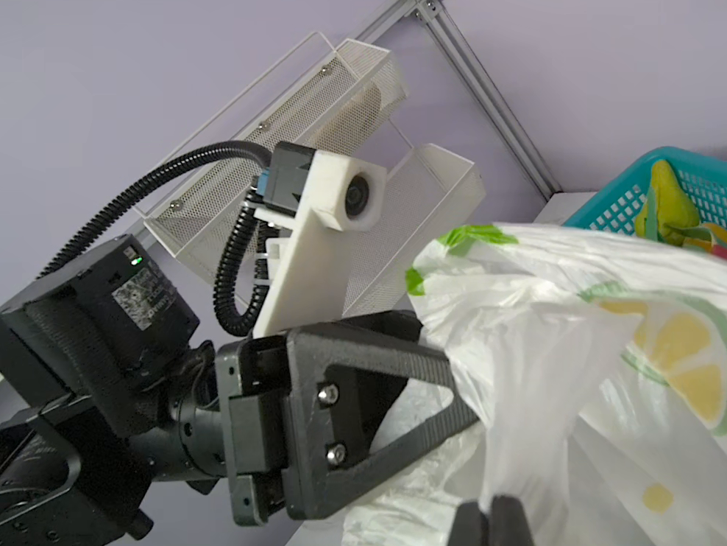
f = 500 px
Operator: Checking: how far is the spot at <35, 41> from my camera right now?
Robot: approximately 64.1cm
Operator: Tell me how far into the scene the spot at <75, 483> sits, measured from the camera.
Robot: approximately 26.4cm
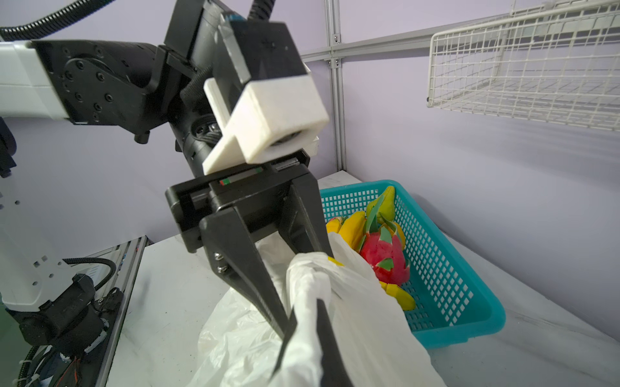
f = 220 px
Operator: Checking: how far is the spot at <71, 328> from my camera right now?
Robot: approximately 36.5cm
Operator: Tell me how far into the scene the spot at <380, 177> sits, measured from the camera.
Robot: approximately 70.2cm
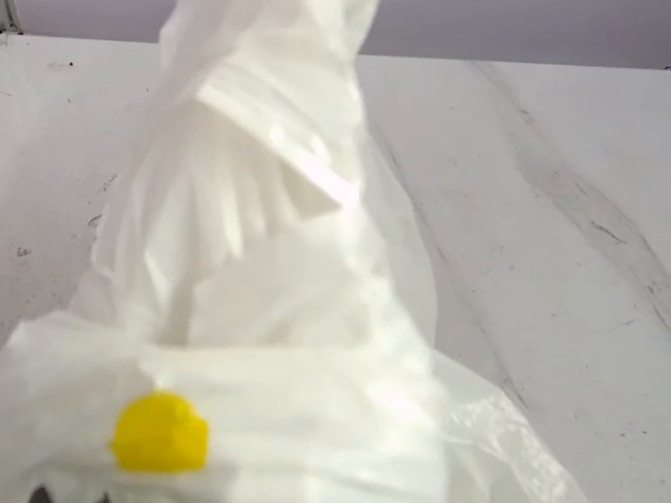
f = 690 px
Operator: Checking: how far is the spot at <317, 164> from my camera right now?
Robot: approximately 10.3cm
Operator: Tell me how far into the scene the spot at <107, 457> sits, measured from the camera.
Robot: approximately 8.8cm
